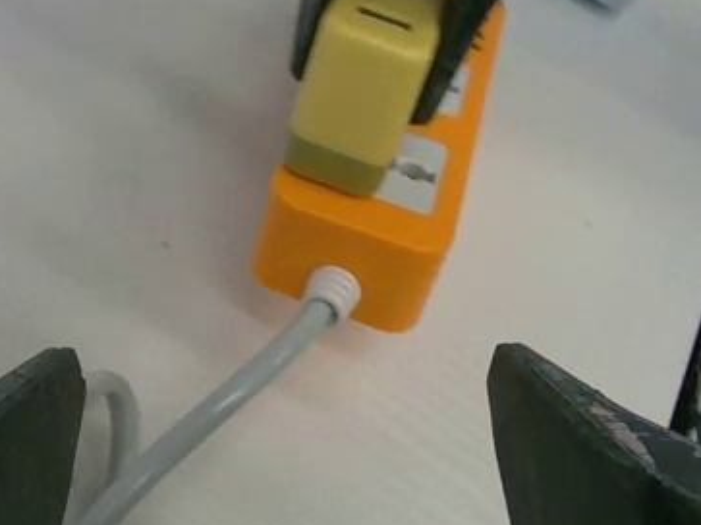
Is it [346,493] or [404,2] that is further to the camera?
[346,493]

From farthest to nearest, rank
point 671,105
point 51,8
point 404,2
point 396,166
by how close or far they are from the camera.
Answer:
point 671,105
point 51,8
point 396,166
point 404,2

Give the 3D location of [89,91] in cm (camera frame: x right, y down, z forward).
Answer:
(-9.4, -6.1, 29.4)

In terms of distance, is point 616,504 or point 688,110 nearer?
point 616,504

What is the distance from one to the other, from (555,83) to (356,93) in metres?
0.203

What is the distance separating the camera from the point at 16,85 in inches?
11.26

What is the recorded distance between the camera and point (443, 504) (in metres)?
0.247

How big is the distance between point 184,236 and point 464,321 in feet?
0.322

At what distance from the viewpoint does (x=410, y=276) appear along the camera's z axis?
21.4cm

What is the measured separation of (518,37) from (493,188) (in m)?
0.095

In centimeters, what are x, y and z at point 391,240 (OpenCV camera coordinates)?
(1.0, -0.6, 20.8)

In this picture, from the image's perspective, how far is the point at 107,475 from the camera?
22.3 centimetres

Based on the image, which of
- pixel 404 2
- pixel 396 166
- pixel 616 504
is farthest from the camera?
pixel 396 166

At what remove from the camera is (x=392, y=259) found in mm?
211

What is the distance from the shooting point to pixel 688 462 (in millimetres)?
95

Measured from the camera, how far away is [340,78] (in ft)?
0.618

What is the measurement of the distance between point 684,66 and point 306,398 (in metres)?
0.264

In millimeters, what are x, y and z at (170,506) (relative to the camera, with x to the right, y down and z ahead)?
(-49, 66, 224)

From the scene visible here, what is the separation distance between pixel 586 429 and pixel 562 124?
0.270 m

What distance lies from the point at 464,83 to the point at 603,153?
4.56 inches

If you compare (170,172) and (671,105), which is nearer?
(170,172)

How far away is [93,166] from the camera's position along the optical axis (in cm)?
27.7

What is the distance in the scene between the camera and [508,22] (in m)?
0.385
